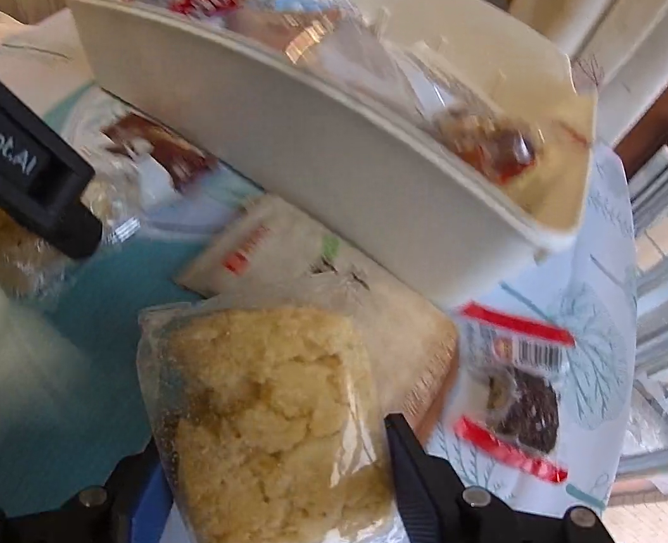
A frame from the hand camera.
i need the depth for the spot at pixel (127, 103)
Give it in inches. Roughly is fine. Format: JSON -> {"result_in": 9}
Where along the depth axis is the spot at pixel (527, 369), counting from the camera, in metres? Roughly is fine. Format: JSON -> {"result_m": 0.19}
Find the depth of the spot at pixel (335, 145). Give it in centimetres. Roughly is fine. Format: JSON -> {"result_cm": 14}
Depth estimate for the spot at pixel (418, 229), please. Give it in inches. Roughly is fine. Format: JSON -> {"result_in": 6}
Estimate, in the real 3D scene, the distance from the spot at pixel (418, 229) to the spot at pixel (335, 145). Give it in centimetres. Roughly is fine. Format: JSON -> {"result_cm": 5}
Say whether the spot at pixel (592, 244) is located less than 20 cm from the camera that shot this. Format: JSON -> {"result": false}
